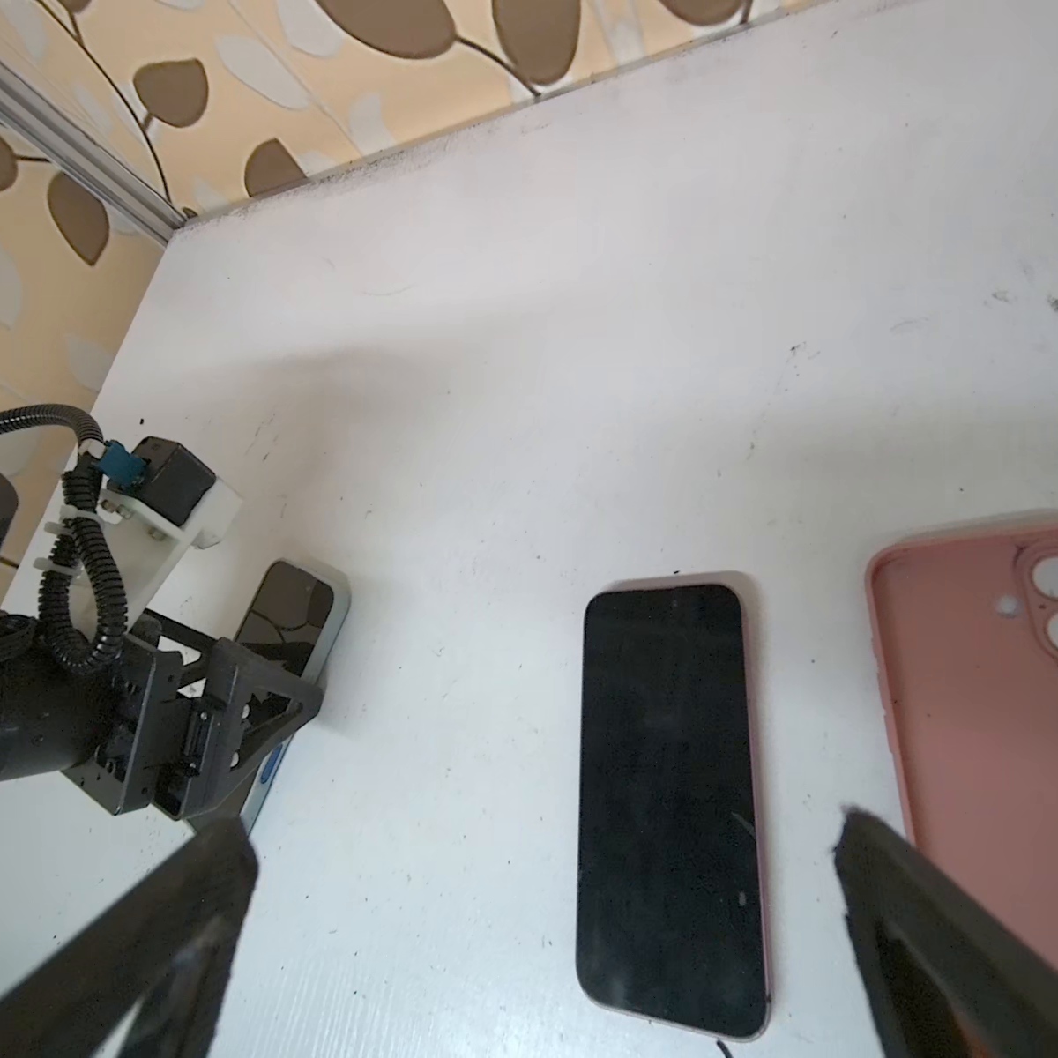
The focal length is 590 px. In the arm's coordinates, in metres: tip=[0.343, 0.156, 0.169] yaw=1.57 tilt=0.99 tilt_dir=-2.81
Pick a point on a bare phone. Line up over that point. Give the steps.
Bare phone: at (670, 796)
Where the gripper would land: (725, 841)
Gap right in the picture ≈ -0.019 m
Gap up in the picture ≈ 0.014 m
Picture right, in the arm's axes = (cos(yaw), sin(yaw)) = (cos(1.57), sin(1.57)) = (0.001, 1.000)
Picture up, in the arm's axes = (-sin(yaw), cos(yaw)) = (-1.000, 0.001)
Move = gap right × picture right + gap up × picture up = -0.019 × (0.001, 1.000) + 0.014 × (-1.000, 0.001) = (-0.014, -0.019) m
Goal = tip + move = (0.343, 0.156) + (-0.014, -0.019) = (0.329, 0.137) m
Length of the move = √((-0.014)² + (-0.019)²) = 0.024 m
Lined up before moving (within 0.02 m)? 0.024 ≥ 0.02, so no
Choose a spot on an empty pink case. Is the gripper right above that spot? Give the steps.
Empty pink case: at (1031, 778)
Where the gripper would land: (725, 841)
Gap right in the picture ≈ 0.097 m
Gap up in the picture ≈ 0.018 m
Picture right, in the arm's axes = (cos(yaw), sin(yaw)) = (cos(1.57), sin(1.57)) = (0.001, 1.000)
Picture up, in the arm's axes = (-sin(yaw), cos(yaw)) = (-1.000, 0.001)
Move = gap right × picture right + gap up × picture up = 0.097 × (0.001, 1.000) + 0.018 × (-1.000, 0.001) = (-0.018, 0.097) m
Goal = tip + move = (0.343, 0.156) + (-0.018, 0.097) = (0.325, 0.253) m
Length of the move = √((-0.018)² + 0.097²) = 0.099 m
Lined up (within 0.02 m)? 0.099 ≥ 0.02, so no
